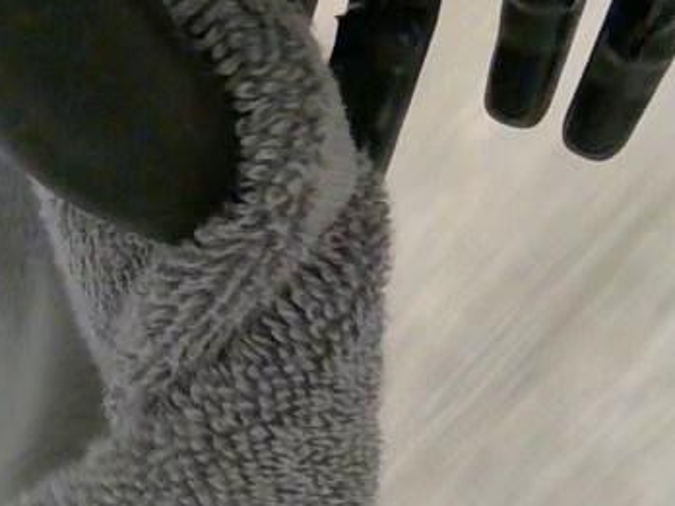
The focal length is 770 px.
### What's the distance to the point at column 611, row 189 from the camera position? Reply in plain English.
Somewhere near 67.4 centimetres.

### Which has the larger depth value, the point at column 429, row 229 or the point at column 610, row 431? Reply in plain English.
the point at column 429, row 229

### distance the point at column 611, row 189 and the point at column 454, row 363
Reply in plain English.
I'd say 20.1 centimetres.

